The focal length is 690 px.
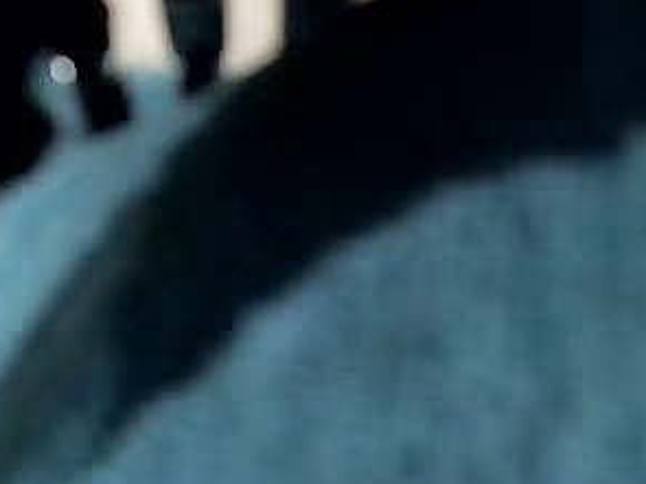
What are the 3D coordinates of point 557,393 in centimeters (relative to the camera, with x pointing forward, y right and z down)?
(5.9, 1.9, 1.3)

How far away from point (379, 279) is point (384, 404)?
12 mm

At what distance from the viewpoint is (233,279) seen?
2.66 inches

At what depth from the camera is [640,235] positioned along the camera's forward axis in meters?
0.064

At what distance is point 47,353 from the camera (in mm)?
71

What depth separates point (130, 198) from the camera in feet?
0.243

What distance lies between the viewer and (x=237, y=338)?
0.065 m

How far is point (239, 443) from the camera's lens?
6.1 cm

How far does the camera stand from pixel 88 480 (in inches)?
2.43

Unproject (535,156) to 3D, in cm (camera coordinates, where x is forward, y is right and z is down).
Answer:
(6.7, 2.0, -0.8)

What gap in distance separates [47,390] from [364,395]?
32mm

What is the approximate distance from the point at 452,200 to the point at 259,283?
0.066ft

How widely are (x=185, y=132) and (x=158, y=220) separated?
0.010 meters

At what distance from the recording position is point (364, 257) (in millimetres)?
66
